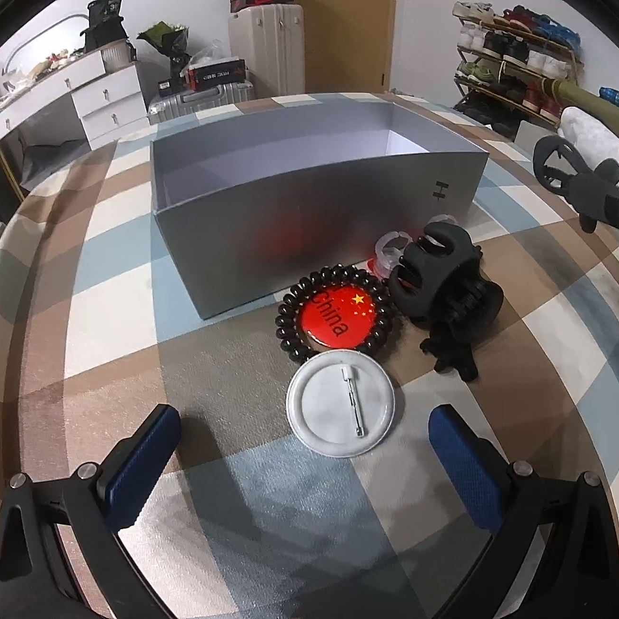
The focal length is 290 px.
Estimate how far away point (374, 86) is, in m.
1.656
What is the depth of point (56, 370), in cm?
12.1
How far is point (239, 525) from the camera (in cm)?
8.9
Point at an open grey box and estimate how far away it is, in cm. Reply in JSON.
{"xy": [304, 224], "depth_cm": 12.1}
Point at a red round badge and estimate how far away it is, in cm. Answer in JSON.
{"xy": [336, 314], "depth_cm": 13.2}
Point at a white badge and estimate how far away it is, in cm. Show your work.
Position in the image: (341, 403)
Opposite edges: (285, 403), (396, 403)
Span in the image = 396 - 285 = 111 px
True span ≈ 4.3 cm
Depth = focal length · true span / span in the image = 290 · 4.3 / 111 = 11.2 cm
